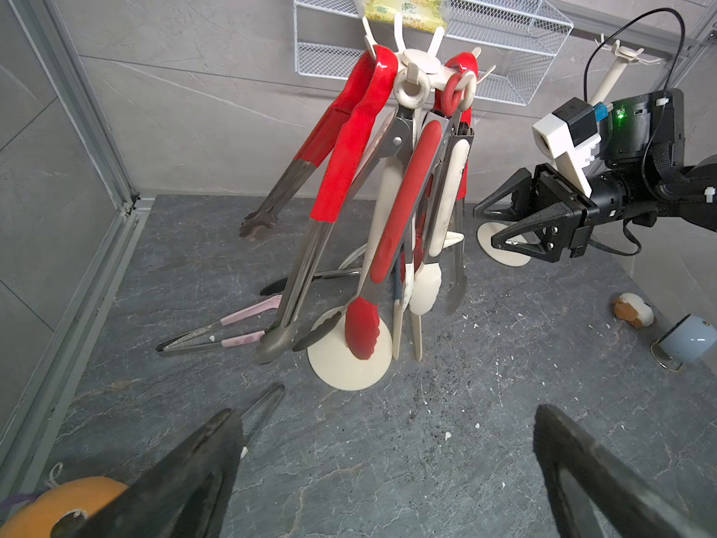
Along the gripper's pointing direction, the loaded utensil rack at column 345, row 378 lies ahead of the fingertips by 268mm.
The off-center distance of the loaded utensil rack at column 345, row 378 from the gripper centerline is 64mm to the left.
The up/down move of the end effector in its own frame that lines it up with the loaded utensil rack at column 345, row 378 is 273mm down.
